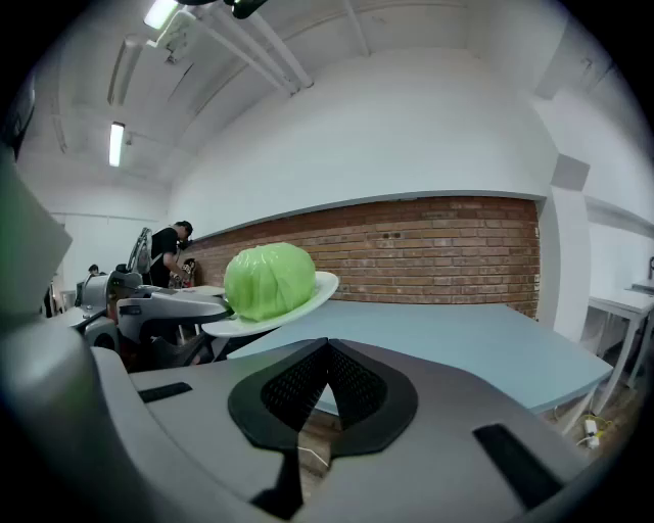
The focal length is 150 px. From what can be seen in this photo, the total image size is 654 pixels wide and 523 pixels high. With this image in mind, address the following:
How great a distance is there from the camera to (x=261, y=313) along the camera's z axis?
4.46 inches

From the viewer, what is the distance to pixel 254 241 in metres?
1.414

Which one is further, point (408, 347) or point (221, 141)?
point (221, 141)

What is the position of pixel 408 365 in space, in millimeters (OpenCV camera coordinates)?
(43, 56, 69)

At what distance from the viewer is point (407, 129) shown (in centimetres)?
72.1

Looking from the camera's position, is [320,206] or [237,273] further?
[320,206]

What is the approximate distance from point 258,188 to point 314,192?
59.6cm

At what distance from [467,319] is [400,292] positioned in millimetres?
417

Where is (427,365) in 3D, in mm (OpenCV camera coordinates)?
(53, 56, 66)

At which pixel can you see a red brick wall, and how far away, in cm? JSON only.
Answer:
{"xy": [429, 250], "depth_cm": 83.7}

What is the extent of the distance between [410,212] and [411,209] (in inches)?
0.83

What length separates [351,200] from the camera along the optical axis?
0.915 metres

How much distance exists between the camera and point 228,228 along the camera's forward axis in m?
1.421

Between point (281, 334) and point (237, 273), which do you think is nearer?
point (237, 273)

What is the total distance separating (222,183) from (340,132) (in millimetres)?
1455

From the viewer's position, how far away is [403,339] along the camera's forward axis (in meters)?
0.493

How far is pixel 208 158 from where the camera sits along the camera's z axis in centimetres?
168.2

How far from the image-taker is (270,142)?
116.4 cm
